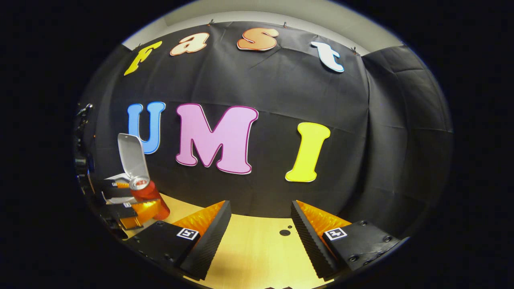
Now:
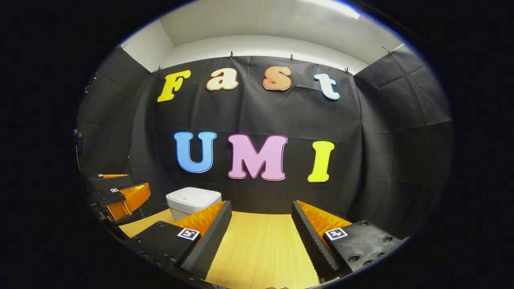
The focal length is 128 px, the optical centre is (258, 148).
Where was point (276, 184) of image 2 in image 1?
[238, 180]
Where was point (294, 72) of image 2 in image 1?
[283, 35]
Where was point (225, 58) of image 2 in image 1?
[203, 26]
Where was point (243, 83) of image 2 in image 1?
[212, 44]
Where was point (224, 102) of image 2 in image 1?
[183, 66]
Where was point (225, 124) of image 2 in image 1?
[177, 91]
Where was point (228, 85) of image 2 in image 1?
[193, 48]
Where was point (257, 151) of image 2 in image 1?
[211, 129]
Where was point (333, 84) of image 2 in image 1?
[336, 56]
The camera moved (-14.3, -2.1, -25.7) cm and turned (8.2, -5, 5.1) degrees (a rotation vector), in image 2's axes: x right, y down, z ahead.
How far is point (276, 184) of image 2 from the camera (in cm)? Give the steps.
In image 1: (238, 180)
Lens distortion: too large to triangulate
Estimated depth ≈ 79.3 cm
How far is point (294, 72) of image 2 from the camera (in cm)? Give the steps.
In image 1: (283, 35)
Lens distortion: too large to triangulate
Estimated depth ≈ 76.4 cm
